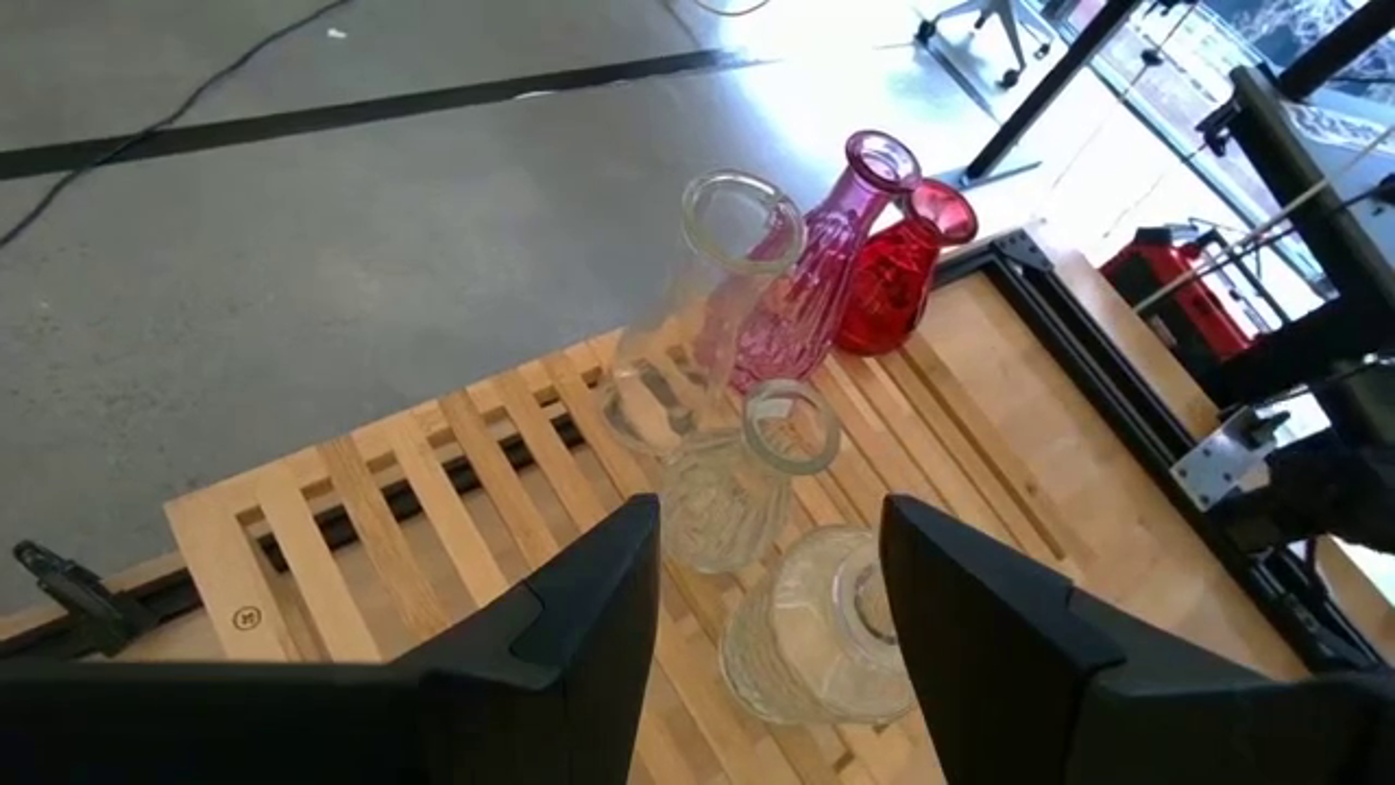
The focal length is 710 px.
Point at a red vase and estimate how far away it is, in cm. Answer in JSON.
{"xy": [894, 269], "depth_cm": 39.1}
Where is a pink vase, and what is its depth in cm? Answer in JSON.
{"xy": [792, 325], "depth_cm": 36.2}
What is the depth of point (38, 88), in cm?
145.4
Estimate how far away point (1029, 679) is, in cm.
6.6
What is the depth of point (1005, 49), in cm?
295.4
